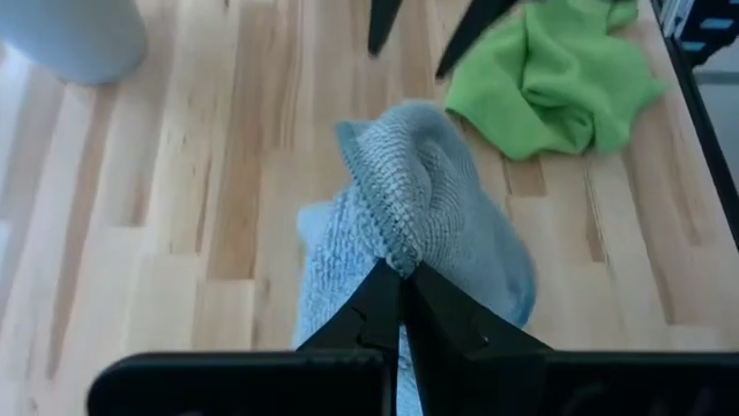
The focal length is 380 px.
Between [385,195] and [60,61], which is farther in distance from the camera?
[60,61]

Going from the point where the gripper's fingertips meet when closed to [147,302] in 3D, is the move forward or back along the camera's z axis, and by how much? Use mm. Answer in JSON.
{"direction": "forward", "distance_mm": 175}

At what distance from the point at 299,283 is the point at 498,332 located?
253mm

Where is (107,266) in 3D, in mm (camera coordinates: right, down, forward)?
(-207, 43, 290)

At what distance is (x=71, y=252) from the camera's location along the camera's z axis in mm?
290

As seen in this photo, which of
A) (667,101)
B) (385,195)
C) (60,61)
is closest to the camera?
(385,195)

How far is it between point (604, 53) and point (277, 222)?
1.191 feet

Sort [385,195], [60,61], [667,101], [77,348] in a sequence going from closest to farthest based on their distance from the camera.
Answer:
[385,195] → [77,348] → [60,61] → [667,101]

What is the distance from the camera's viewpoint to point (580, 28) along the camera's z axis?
395 mm

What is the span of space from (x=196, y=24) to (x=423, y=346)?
16.00 inches

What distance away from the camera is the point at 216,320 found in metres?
0.286

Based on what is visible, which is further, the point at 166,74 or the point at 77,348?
the point at 166,74

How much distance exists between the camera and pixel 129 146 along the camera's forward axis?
323mm

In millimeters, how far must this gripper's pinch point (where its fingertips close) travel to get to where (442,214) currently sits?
28

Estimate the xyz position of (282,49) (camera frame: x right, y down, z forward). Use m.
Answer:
(-0.090, -0.162, 0.372)

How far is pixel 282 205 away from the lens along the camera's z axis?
32.0cm

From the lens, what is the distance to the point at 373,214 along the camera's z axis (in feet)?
0.354

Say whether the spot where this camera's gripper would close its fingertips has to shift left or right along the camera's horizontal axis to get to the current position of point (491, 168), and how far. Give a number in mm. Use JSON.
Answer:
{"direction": "right", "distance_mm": 102}

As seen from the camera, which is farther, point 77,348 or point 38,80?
point 38,80

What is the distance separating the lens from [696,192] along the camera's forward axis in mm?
369

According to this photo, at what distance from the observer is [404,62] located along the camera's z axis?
0.382 m

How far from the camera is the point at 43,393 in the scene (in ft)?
0.850

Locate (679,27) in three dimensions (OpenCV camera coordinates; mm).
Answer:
(358, -215, 432)

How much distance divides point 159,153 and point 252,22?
164 mm

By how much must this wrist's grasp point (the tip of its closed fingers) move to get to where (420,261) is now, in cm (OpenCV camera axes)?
(0.3, -0.6, -0.8)

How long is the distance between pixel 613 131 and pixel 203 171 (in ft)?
1.218
